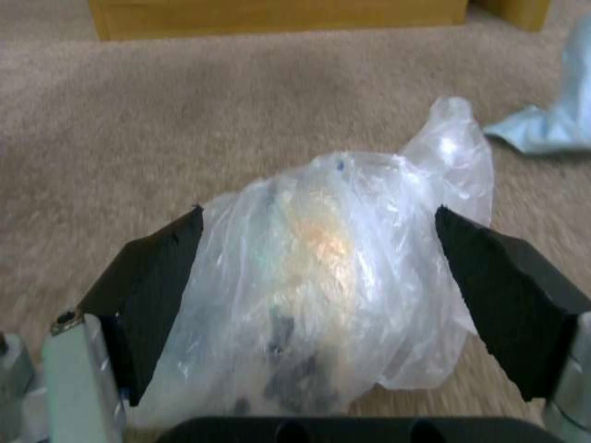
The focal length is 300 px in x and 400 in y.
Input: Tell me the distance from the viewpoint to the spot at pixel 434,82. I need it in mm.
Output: 345 mm from the camera.
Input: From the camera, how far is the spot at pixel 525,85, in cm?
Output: It's roughly 33.5 cm from the lens.
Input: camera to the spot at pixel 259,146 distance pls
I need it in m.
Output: The depth is 0.267 m.
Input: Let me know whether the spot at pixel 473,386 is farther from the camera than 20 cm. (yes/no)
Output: No.
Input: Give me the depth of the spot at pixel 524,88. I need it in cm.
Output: Roughly 33.0 cm.
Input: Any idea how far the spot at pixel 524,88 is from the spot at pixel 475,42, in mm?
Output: approx 134 mm
